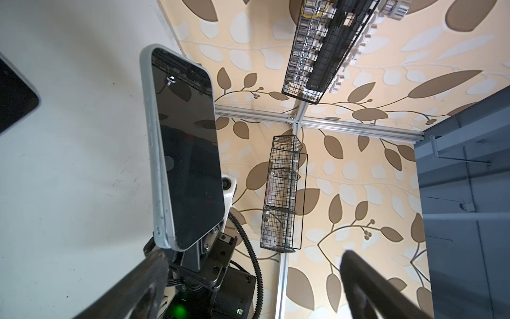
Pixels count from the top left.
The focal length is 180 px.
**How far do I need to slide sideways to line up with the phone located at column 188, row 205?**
5.7 centimetres to the left

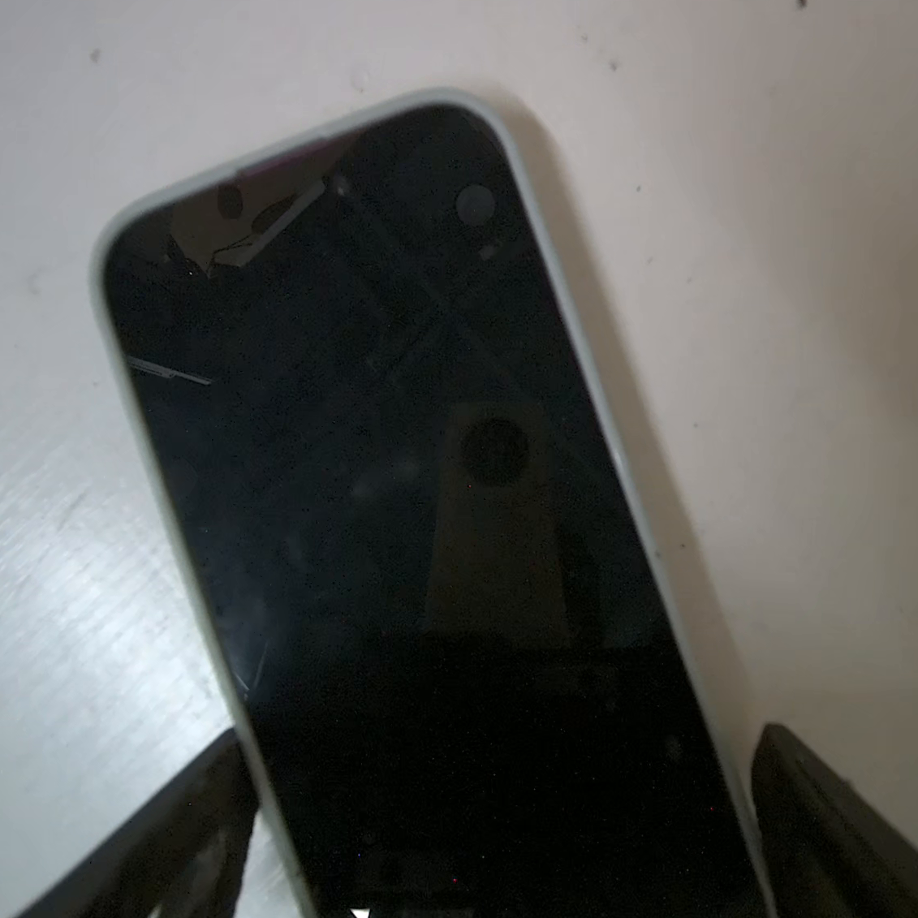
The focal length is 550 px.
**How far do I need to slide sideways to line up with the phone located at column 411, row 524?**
1.4 centimetres to the left

